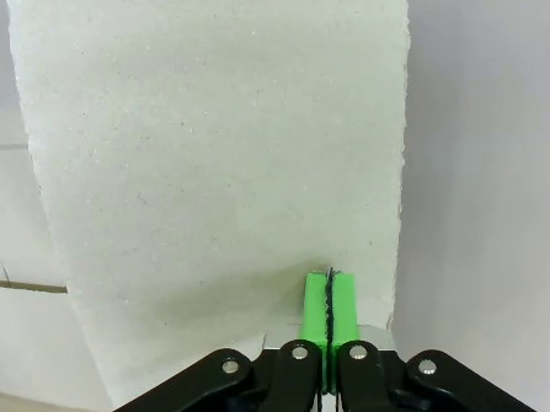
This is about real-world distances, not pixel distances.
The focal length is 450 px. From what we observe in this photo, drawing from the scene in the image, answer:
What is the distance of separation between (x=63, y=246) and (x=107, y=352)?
1.78 inches

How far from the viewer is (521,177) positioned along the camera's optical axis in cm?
21.2

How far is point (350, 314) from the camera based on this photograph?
0.122 meters

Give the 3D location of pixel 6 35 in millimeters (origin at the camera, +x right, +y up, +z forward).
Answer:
(-143, 87, 193)

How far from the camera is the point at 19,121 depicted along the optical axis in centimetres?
21.2

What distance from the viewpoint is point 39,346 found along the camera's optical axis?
0.916 feet

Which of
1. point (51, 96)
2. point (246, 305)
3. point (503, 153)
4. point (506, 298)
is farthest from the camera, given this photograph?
point (506, 298)

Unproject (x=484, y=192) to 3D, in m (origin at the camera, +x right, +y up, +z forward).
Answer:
(0.109, 0.006, 0.216)

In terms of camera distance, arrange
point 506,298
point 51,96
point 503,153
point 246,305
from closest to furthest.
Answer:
point 51,96 < point 246,305 < point 503,153 < point 506,298

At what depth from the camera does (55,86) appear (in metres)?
0.117

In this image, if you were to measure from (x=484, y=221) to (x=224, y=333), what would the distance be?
152mm

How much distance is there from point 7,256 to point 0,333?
0.253 ft

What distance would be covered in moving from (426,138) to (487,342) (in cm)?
14.8

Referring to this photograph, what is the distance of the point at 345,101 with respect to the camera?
0.405 feet

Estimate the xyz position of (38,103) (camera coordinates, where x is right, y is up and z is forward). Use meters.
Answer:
(-0.072, 0.030, 0.120)

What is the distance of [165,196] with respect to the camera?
130mm

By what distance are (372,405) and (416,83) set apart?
0.155m

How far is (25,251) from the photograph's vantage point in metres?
0.247

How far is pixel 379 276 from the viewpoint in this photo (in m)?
0.146

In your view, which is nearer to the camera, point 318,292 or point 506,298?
point 318,292

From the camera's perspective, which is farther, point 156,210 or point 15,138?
point 15,138

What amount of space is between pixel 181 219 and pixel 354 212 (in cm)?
5.3
